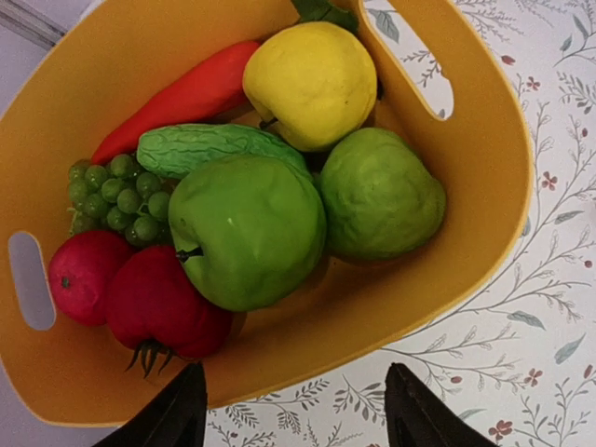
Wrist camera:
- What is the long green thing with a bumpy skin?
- a cucumber
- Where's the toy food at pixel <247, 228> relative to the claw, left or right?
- left
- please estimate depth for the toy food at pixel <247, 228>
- 12.2 cm
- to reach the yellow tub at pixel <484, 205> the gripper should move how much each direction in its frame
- 7.1 cm right, 4.7 cm up, 3.5 cm forward
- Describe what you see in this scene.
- A yellow-orange container with cut-out handles holds a mix of fruits and vegetables in red, green and yellow. It rests on a white surface printed with small flowers and leaves. Two dark gripper fingers reach in from the bottom edge.
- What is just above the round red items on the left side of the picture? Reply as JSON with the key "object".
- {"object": "bunch of green grapes"}
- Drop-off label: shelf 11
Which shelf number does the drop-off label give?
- shelf 11
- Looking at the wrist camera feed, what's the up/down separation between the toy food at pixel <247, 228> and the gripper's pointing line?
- 3.1 cm up
